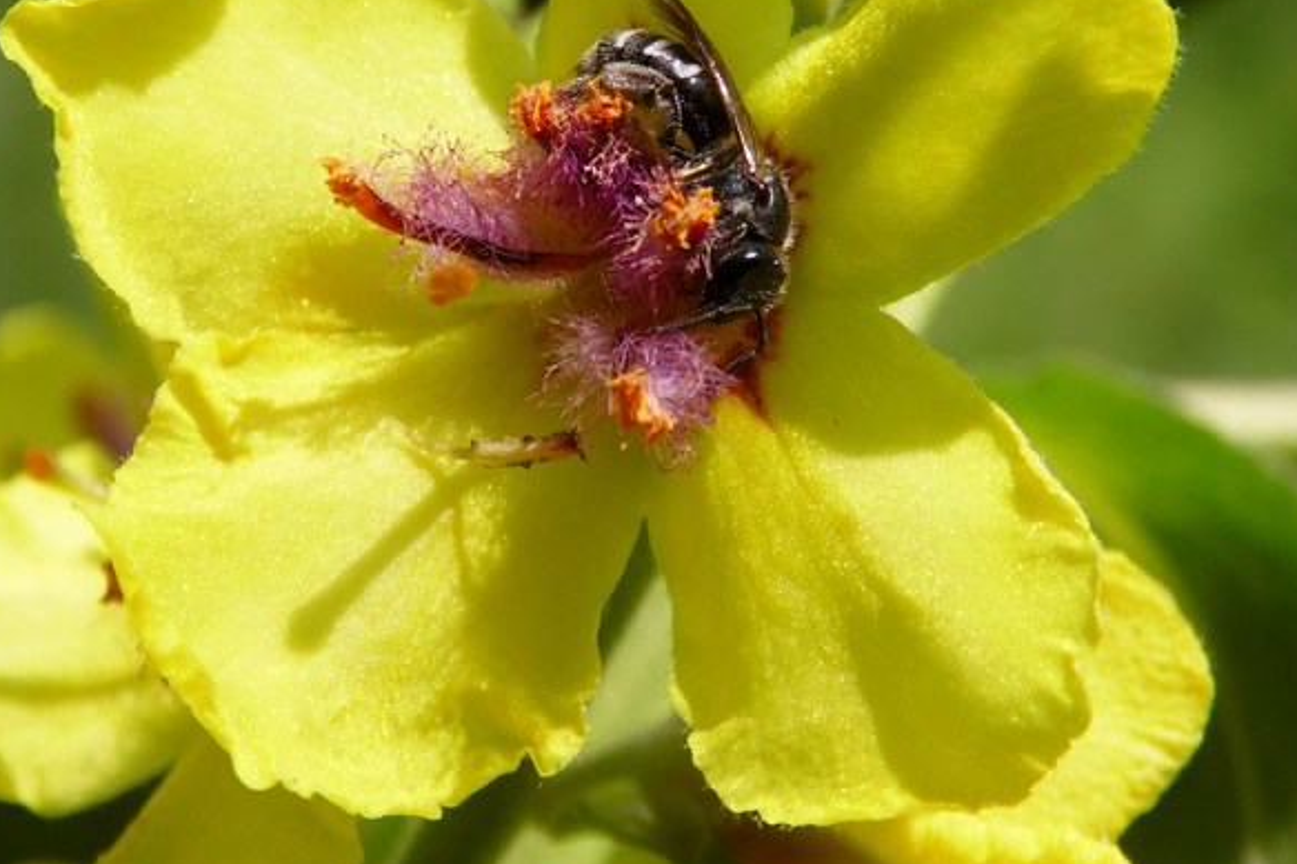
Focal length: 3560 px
Of the green leaf at pixel (1253, 636) and the flower center at pixel (611, 229), which is a longer way from the camera?
Answer: The green leaf.
What distance separates the yellow flower at pixel (414, 400) from the camera?
Answer: 0.087 meters.
What's the depth of pixel (702, 585) in this frame?
Answer: 0.083 meters.
The flower petal at pixel (369, 560) — depth?
Answer: 0.084 meters.
I need the actual distance from the green leaf at pixel (1253, 636) to the yellow flower at pixel (414, 400), not the on-screen one.
Answer: 0.036 meters.
Next, the distance between the flower center at pixel (611, 229) and the flower petal at pixel (369, 560).
Answer: 0.011 meters.
Distance of pixel (589, 94) from camera < 0.038 meters? Return a boolean.
Answer: False
Given 0.2 meters, is pixel (487, 134) nearer the camera than that? Return a boolean.
Answer: True
